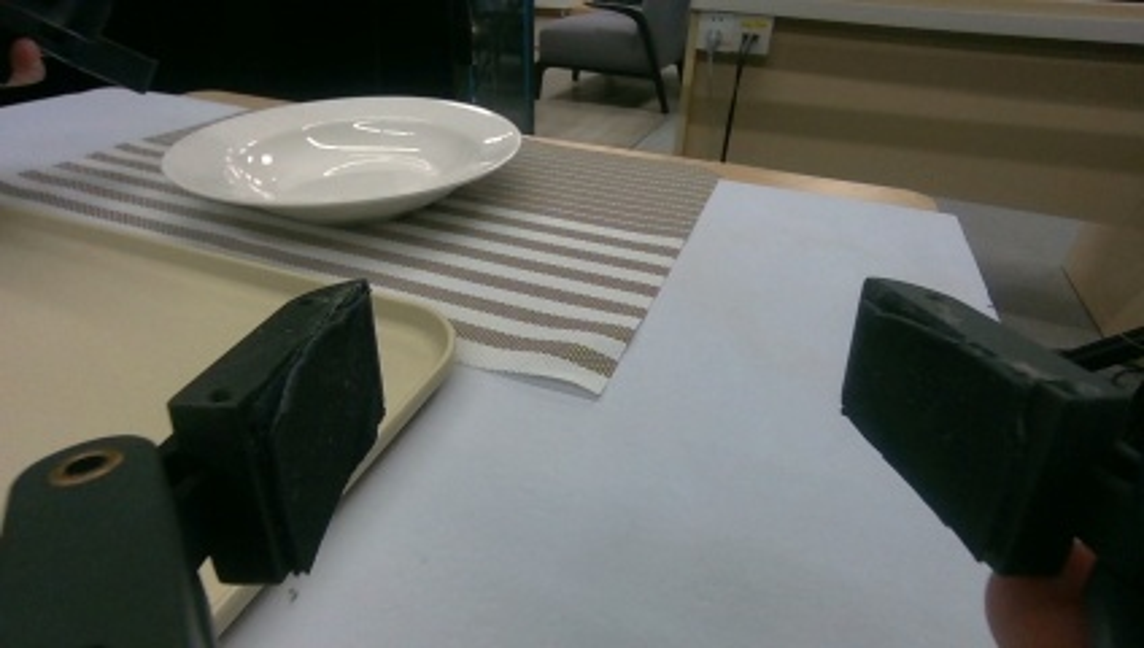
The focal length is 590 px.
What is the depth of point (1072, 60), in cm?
116.3
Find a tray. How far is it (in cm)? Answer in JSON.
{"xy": [128, 306], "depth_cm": 26.7}
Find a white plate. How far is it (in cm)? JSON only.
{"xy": [338, 160], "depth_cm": 42.0}
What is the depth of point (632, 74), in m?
3.081
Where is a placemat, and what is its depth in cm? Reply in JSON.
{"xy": [538, 255], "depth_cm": 32.4}
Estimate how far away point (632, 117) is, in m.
3.166
